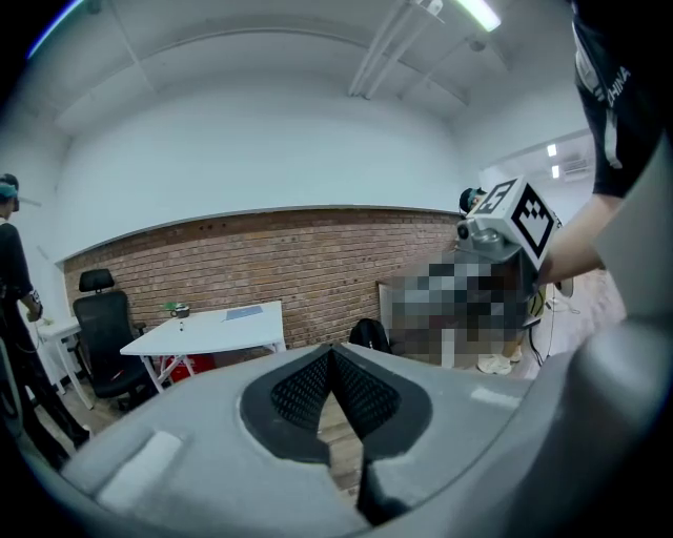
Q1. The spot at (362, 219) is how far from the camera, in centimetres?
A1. 143.2 centimetres.

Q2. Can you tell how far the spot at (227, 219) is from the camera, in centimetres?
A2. 109.5 centimetres.

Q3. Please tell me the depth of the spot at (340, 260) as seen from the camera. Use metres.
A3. 1.375 metres.

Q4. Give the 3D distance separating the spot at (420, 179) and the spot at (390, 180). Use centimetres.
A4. 43.9 centimetres.

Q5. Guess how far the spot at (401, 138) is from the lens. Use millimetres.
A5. 1414 millimetres.

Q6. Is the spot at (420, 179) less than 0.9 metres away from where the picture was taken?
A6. No.

